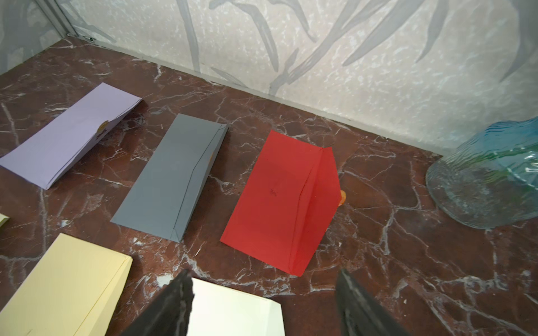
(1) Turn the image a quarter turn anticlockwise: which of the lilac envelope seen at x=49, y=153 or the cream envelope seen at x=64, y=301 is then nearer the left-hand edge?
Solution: The lilac envelope
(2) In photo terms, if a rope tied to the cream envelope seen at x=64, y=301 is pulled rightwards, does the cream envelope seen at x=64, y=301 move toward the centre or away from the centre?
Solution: Toward the centre
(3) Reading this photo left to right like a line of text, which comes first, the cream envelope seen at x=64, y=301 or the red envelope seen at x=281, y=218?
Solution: The cream envelope
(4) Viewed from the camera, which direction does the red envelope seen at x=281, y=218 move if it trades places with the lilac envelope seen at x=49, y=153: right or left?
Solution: Left
